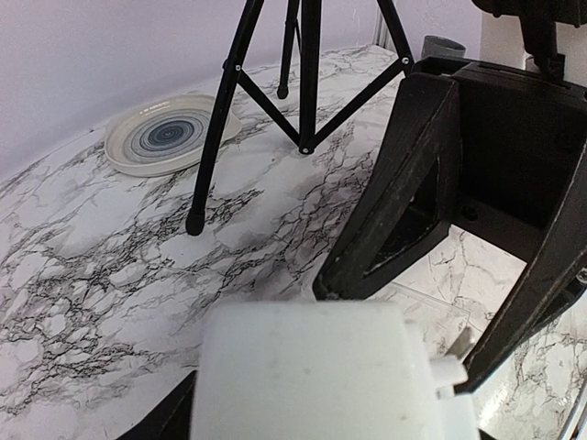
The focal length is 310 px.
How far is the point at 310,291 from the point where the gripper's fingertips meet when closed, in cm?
16.5

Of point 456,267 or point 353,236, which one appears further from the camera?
point 456,267

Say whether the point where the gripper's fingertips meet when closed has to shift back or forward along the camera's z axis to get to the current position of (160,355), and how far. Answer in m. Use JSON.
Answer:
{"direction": "forward", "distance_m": 0.122}

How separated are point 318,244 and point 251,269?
66 mm

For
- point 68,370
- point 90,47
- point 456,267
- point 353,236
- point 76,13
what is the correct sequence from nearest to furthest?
point 353,236
point 68,370
point 456,267
point 76,13
point 90,47

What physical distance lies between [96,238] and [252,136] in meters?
0.239

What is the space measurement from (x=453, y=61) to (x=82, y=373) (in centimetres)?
32.3

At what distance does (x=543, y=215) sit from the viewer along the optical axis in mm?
91

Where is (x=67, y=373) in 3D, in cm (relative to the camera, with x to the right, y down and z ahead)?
(-19.8, 12.6, 19.3)

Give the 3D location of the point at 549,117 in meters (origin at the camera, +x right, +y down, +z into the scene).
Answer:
(0.074, -0.032, 0.066)

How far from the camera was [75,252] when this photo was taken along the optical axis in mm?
275

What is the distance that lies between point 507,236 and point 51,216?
447 mm

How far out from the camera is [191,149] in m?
0.367

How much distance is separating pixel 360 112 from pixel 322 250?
275 millimetres

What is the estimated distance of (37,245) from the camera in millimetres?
278

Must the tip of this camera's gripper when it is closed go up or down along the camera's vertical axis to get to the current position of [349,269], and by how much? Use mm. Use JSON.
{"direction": "up", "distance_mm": 42}

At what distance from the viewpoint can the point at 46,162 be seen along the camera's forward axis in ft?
1.256

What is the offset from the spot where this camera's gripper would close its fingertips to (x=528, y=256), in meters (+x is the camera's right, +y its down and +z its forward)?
(0.093, -0.041, 0.009)

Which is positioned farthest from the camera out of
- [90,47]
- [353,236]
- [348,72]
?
[348,72]

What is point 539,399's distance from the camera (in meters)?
0.181

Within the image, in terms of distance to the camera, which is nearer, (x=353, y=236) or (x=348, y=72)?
(x=353, y=236)

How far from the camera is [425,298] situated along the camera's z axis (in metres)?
0.251

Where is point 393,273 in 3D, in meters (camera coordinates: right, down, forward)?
(0.032, 0.016, 0.101)

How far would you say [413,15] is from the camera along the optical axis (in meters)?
0.641

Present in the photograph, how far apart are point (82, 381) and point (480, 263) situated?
0.383 meters

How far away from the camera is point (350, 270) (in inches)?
3.15

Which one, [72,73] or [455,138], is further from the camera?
[72,73]
